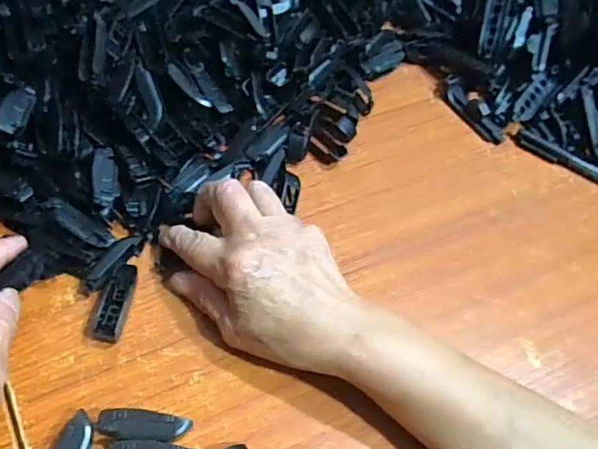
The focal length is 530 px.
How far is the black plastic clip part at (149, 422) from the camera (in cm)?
32.2
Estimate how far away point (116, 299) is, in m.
0.351
